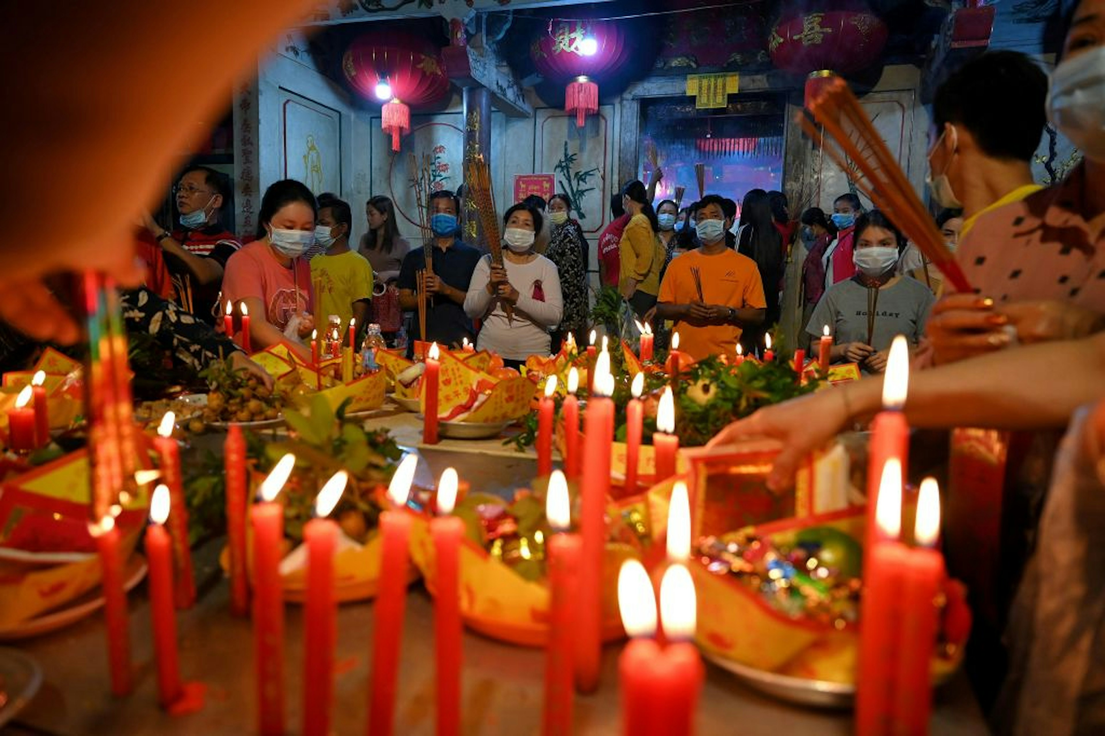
Say the depth of pixel (985, 567). In feet, please. Tell me briefly.
Answer: 4.1 ft or so.
Find the distance between the incense stick bundle at pixel (876, 171) and the camera. In feet, please. Tell me briefly.
Answer: Roughly 4.1 ft from the viewpoint.
Compute the depth of pixel (203, 504) in camera coordinates. In feet, please. Tell me briefly.
Answer: Close to 4.2 ft.
The man wearing face mask at pixel (712, 290) or pixel (1010, 71): which one is farther away from the camera? Answer in a sentence.
Answer: The man wearing face mask at pixel (712, 290) is further away.
